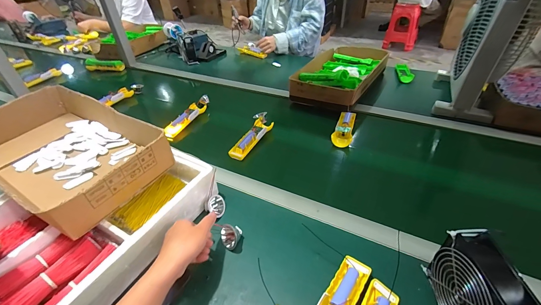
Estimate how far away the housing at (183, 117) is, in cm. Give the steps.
Edges: (165, 136), (208, 98)
Real size ≈ 18.3 cm
Size in pixels = √((208 − 165)² + (136 − 98)²) = 57 px
Focal length ≈ 260 px
Distance = focal length × real size / size in pixels = 260 × 18.3 / 57 = 83.5 cm
